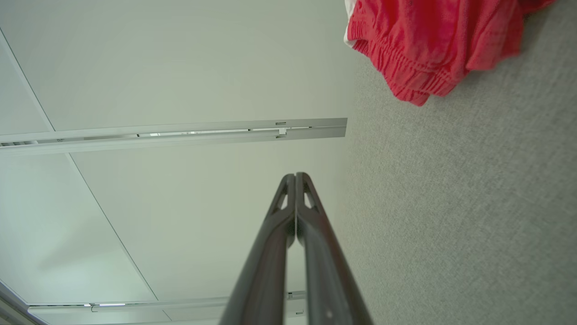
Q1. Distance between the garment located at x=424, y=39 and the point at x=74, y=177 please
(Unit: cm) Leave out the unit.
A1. 120.9

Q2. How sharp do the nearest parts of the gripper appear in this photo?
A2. Blurred and out of focus

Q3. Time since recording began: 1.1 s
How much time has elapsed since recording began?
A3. The time elapsed since recording began is 1.1 s.

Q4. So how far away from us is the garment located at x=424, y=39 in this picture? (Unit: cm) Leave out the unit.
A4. 11.8

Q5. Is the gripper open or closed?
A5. Closed, with fingertips together

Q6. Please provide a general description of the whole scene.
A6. The photo shows a grey, carpet-like surface beside pale panels with metallic strips, with the view turned on its side. A crumpled red fabric item with a gathered edge lies on the grey surface near the top of the image. Two dark gripper fingers extend into view from the bottom.

